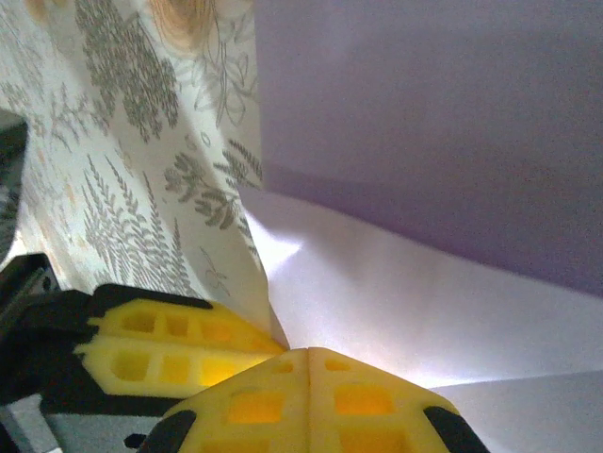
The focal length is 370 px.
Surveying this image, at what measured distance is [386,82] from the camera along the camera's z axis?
0.07 meters

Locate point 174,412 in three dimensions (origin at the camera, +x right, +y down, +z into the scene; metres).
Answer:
(-0.022, 0.032, 0.063)

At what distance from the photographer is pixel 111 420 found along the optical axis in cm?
8.7

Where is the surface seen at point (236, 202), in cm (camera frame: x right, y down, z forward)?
(-2.2, -0.8, 12.2)

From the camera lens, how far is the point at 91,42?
6.35 inches

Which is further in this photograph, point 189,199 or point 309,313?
point 189,199

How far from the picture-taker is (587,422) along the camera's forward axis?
0.07 meters

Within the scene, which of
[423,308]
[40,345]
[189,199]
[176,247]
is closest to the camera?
[423,308]

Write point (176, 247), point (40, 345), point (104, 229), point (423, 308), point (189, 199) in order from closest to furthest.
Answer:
point (423, 308), point (40, 345), point (189, 199), point (176, 247), point (104, 229)

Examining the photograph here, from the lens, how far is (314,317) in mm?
108

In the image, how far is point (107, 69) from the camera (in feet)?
0.52

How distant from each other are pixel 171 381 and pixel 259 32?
0.317ft

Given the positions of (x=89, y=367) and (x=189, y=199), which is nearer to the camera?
(x=89, y=367)

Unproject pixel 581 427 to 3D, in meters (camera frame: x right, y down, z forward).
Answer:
(0.051, 0.037, 0.067)

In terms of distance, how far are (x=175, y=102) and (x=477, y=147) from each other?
0.338 ft

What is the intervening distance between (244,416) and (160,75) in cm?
11.5

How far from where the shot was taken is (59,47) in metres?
0.19

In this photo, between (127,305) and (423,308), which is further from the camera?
(127,305)

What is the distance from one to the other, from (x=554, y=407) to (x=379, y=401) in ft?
0.11

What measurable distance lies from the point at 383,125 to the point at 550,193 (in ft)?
0.11

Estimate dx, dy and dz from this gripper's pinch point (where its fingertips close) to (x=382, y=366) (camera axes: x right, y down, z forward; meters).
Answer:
(0.019, 0.001, 0.004)

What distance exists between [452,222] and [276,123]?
0.169ft

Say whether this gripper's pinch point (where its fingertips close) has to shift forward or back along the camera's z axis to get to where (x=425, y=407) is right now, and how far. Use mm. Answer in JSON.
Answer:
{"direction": "back", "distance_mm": 31}

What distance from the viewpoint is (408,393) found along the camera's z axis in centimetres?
6.7

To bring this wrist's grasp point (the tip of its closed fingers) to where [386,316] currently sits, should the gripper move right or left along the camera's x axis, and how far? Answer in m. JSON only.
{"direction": "right", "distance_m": 0.019}

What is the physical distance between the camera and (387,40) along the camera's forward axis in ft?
0.23

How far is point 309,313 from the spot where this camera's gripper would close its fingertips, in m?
0.02
